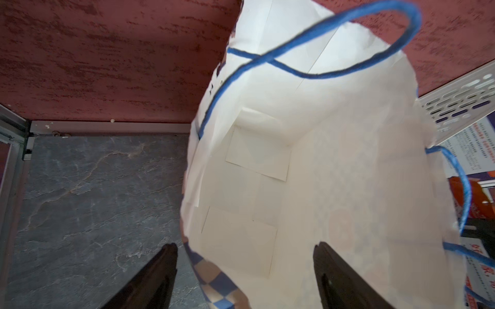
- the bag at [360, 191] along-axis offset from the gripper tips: 10.8 cm.
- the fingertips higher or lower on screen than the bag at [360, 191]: Lower.
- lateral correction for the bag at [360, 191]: Right.
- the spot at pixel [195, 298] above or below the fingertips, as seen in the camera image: Below.
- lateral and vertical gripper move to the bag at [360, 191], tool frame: 14.0 cm to the right; 4.7 cm down.
